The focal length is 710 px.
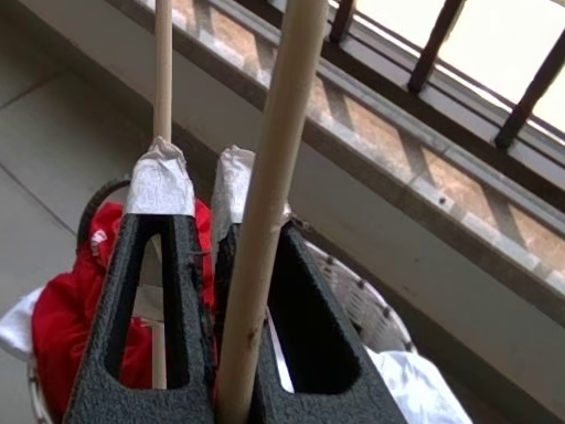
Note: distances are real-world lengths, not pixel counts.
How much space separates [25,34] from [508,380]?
3.359 feet

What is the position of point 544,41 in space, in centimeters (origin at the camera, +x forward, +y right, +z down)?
(86.4, 28.4, -19.0)

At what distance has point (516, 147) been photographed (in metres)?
0.91

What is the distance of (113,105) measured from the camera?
127.4 cm

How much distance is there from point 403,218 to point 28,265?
54.7 centimetres

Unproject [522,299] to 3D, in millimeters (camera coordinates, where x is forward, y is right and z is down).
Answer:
(906, 271, 101)

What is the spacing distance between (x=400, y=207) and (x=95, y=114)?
1.948 ft

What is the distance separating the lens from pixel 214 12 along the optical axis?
1.05 m

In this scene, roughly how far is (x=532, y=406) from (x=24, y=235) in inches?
29.57

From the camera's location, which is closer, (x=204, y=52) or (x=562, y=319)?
(x=562, y=319)

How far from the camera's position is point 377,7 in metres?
0.97

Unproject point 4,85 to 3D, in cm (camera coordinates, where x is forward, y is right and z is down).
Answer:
(125.7, -51.0, -23.5)

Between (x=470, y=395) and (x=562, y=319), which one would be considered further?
(x=470, y=395)

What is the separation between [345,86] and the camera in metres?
0.99

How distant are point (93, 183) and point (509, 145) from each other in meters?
0.63

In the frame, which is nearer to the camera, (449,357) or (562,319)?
(562,319)

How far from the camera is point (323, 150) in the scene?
0.97 metres

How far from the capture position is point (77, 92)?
127.7 cm

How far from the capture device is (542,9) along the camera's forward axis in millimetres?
842

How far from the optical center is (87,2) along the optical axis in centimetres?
113.6

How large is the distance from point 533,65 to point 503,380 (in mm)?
409
